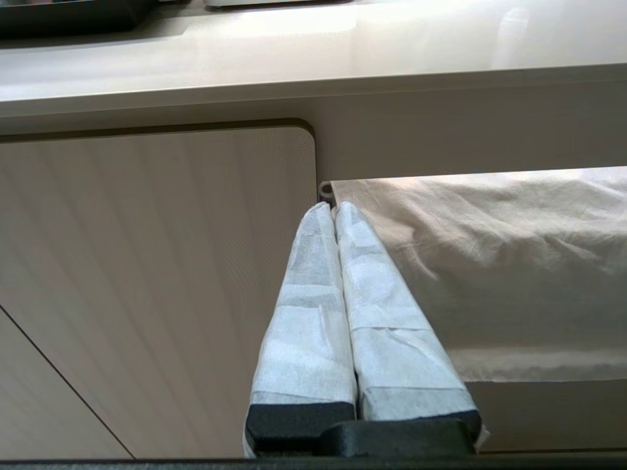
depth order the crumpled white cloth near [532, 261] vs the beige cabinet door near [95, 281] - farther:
The crumpled white cloth
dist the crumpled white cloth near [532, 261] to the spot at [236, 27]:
55 cm
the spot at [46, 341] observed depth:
58 cm
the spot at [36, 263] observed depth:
48 cm
